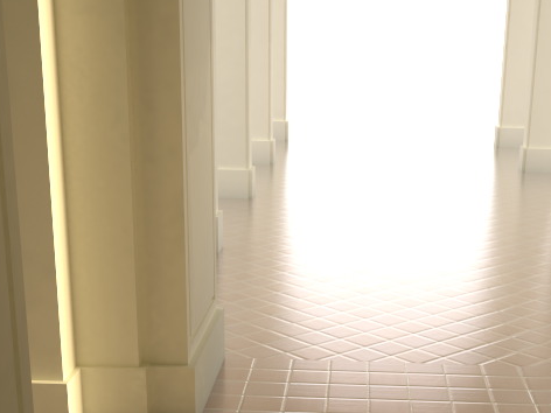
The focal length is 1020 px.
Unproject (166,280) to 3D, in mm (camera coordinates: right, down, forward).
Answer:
(-691, 474, 6556)

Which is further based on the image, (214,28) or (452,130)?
(452,130)

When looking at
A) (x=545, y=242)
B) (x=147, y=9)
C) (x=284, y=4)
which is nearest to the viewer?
(x=147, y=9)

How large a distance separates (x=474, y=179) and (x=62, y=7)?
12.7m

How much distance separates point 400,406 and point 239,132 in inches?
349

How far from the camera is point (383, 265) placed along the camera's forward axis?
11.4 m

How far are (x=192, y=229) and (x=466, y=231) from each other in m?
7.23

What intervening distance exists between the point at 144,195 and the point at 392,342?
9.85 ft

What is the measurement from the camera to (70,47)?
20.5ft

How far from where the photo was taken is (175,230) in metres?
6.50

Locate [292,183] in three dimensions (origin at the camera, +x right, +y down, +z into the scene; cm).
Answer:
(29, -36, 1710)

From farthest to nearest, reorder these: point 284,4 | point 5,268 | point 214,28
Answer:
point 284,4 > point 214,28 > point 5,268

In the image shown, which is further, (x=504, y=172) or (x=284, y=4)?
(x=284, y=4)

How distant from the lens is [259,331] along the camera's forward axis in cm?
883

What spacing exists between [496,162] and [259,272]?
10.3m

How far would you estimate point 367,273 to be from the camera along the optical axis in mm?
10988

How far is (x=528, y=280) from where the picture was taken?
1075 centimetres

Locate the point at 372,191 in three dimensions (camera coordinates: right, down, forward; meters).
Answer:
(1.55, -0.22, 16.41)

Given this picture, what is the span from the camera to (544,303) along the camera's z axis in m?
9.82

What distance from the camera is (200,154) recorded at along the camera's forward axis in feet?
23.3

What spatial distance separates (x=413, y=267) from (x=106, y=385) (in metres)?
5.40

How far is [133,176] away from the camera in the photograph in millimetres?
6432

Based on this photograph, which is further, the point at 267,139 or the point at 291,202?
the point at 267,139
